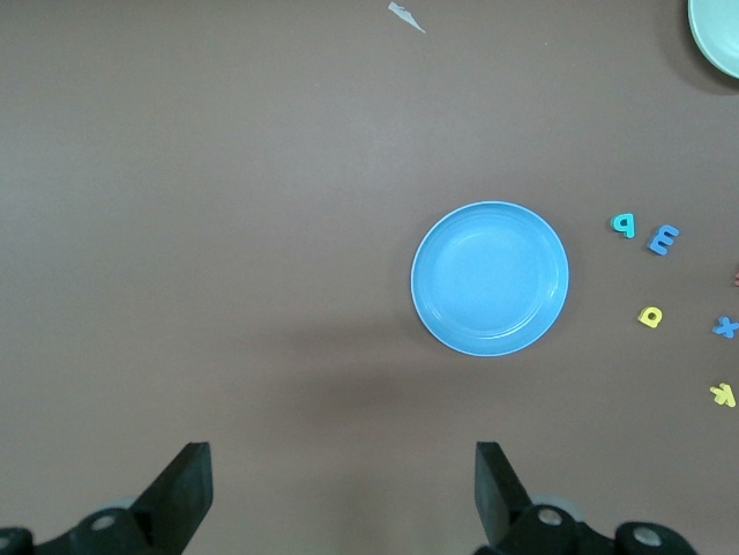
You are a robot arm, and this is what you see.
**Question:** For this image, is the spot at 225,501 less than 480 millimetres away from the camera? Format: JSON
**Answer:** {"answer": false}

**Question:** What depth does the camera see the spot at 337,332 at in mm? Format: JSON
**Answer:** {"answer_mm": 596}

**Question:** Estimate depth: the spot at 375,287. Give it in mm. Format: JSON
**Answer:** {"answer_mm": 587}

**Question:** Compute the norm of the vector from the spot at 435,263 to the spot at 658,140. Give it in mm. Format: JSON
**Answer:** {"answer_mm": 316}

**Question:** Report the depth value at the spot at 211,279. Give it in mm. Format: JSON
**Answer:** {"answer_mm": 590}

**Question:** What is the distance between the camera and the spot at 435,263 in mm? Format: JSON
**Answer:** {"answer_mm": 572}

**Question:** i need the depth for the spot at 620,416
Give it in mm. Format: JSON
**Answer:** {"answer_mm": 605}

